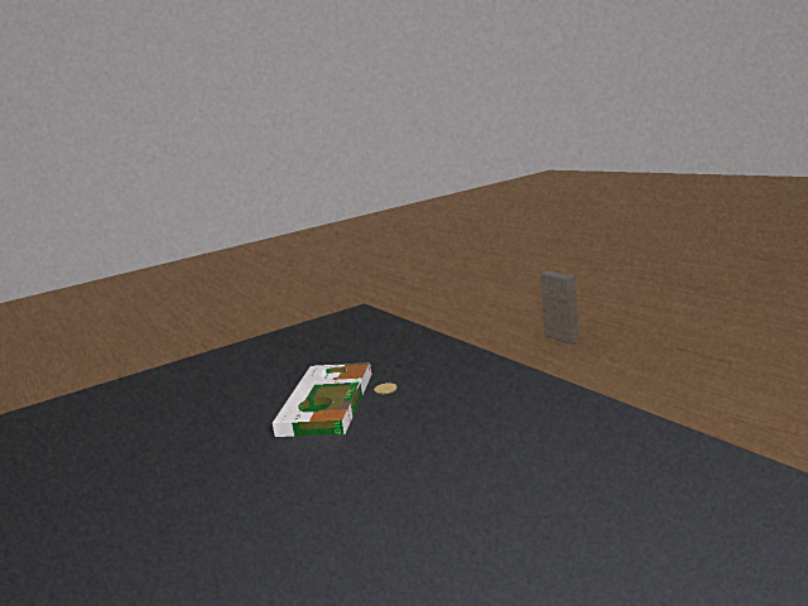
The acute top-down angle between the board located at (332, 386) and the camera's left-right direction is 82 deg.
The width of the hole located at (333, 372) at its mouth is 3.2 cm.
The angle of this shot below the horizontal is 17 deg.
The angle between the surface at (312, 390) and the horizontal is 2 deg.
